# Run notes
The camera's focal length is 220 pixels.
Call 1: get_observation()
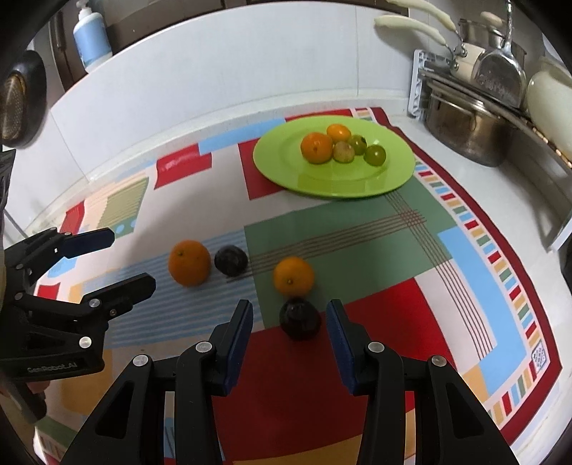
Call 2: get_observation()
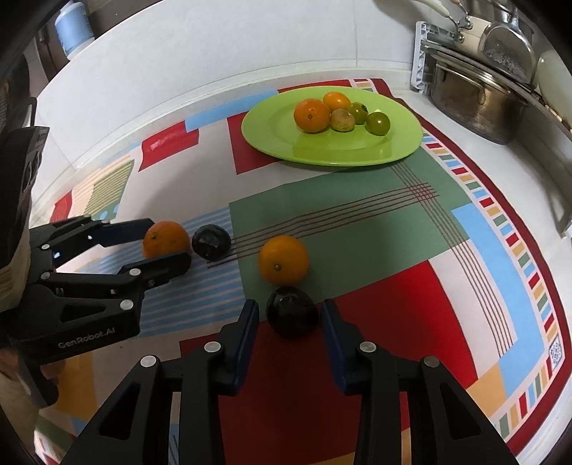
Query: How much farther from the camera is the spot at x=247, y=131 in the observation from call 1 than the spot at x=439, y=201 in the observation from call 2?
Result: 17.2 centimeters.
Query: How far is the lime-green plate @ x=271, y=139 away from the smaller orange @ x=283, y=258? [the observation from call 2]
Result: 15.5 centimeters.
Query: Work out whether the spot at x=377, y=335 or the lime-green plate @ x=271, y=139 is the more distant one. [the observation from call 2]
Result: The lime-green plate @ x=271, y=139.
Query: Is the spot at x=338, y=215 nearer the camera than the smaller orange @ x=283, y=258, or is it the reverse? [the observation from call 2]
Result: The smaller orange @ x=283, y=258.
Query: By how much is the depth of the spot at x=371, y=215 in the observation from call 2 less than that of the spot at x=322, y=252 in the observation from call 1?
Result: 2.9 centimeters.
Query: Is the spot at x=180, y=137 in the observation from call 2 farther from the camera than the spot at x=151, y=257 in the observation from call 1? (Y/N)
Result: Y.
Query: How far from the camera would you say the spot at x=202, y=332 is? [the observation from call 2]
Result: 13.3 centimeters.
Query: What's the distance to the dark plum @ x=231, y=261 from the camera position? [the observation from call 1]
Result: 17.6 centimeters.
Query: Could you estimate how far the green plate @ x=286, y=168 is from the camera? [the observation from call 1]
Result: 26.2 centimeters.
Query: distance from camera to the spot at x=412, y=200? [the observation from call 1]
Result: 22.3 centimeters.
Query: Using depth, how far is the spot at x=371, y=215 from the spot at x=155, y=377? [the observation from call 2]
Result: 17.2 centimeters.
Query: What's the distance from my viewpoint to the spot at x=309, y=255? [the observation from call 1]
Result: 19.5 centimeters.
